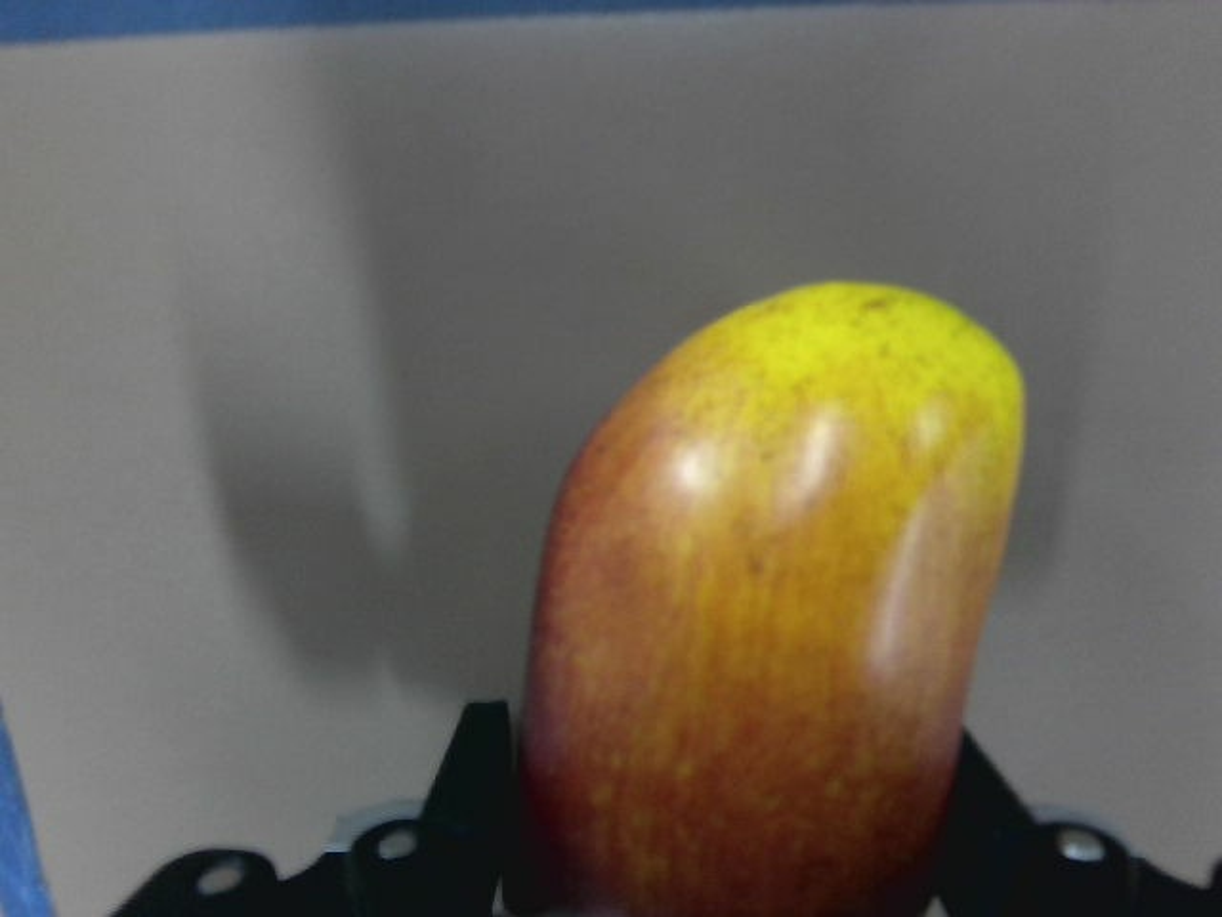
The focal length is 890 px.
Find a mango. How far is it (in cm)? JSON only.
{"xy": [764, 612], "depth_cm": 11.1}
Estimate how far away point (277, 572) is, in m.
0.16
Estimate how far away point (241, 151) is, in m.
0.14
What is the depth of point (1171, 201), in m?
0.15
